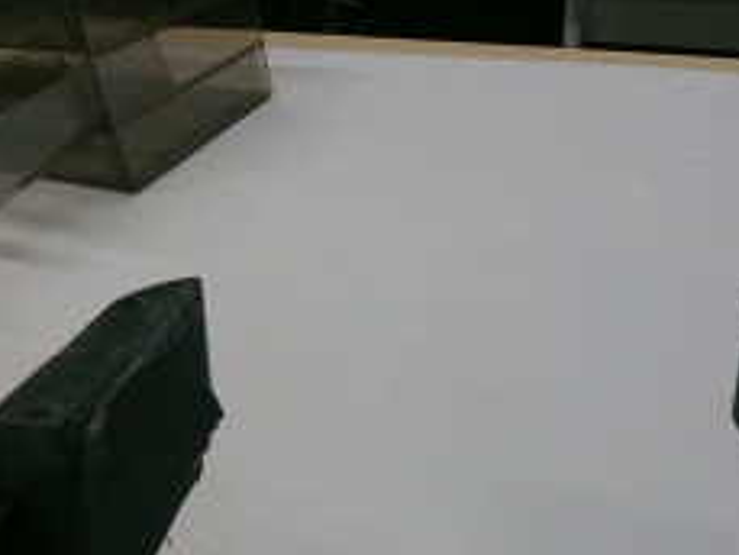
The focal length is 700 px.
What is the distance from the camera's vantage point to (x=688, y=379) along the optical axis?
0.214 m

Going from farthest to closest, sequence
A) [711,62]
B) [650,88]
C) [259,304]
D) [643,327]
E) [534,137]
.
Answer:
[711,62]
[650,88]
[534,137]
[259,304]
[643,327]

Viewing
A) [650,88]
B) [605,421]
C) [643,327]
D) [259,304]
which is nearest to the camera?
[605,421]

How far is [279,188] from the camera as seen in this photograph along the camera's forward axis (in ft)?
1.140

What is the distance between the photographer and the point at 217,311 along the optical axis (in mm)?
272

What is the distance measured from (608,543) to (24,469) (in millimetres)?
150

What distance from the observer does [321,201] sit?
1.092 feet

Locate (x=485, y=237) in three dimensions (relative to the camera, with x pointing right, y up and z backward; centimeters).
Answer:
(4.9, 1.7, -29.3)

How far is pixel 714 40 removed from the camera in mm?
1434

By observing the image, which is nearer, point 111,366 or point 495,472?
point 111,366

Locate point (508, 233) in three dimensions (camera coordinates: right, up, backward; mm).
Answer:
(59, 18, -294)

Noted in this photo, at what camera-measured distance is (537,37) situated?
1894 mm

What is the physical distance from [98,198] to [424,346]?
0.203 m

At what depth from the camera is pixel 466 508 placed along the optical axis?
187 millimetres

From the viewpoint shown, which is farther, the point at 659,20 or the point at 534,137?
the point at 659,20

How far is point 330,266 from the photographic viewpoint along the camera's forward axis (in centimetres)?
28.7

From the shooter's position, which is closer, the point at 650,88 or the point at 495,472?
the point at 495,472

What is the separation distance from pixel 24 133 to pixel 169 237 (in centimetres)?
7.2

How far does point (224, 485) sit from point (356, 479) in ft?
0.125

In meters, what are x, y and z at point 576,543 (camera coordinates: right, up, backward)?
(0.052, -0.067, -0.174)

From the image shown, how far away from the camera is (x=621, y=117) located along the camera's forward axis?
1.226ft

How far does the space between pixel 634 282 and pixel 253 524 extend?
6.30 inches

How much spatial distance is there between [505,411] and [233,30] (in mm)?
286
